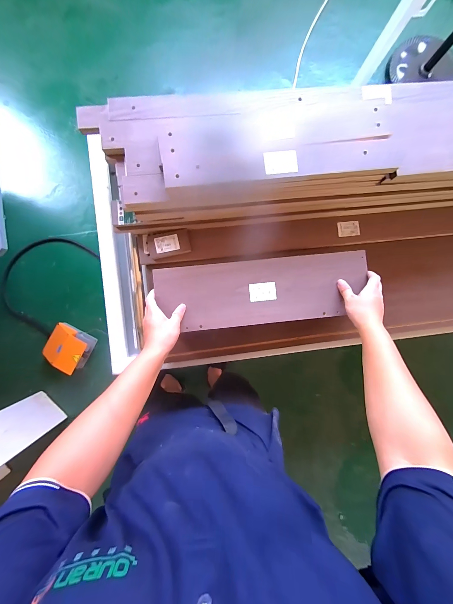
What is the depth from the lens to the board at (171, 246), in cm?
61.2
